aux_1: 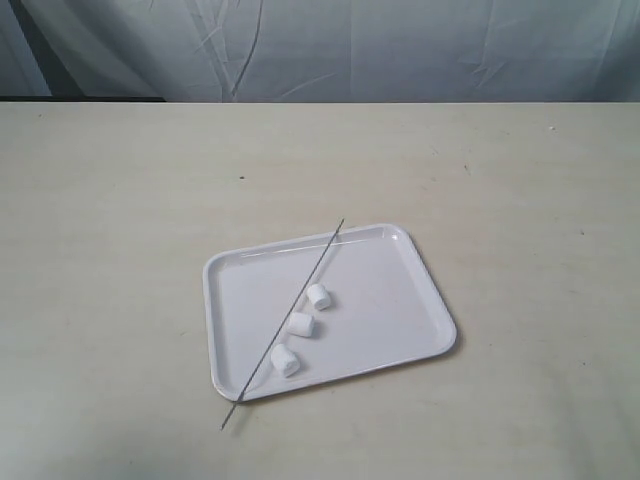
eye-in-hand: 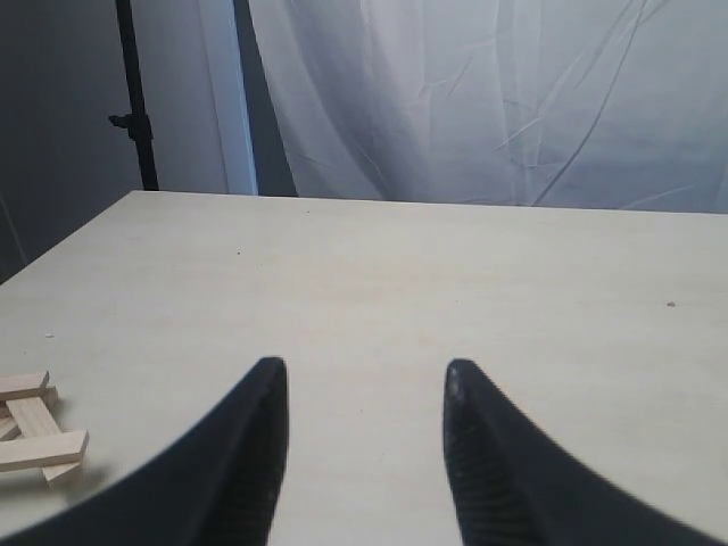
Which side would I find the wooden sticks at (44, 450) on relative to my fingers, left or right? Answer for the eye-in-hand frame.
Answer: The side of the gripper that the wooden sticks at (44, 450) is on is the left.
